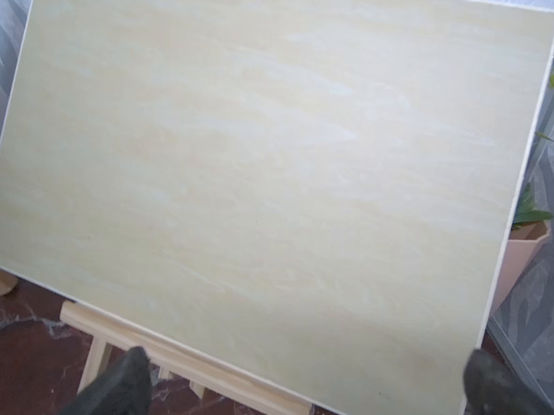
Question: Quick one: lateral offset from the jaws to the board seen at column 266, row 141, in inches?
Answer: 1.3in to the left

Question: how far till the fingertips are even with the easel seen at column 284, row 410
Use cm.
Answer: 7.2cm

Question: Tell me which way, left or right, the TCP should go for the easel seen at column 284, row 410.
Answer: left

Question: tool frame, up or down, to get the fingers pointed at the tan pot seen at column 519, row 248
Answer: down

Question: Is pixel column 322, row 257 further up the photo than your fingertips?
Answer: yep

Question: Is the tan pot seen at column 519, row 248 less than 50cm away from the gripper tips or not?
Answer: yep

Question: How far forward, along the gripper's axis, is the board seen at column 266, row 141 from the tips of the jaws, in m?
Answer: 0.174m

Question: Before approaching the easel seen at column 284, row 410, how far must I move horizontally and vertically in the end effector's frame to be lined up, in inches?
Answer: 0.6in to the left; 5.9in down

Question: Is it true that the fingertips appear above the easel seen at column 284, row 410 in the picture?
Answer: yep

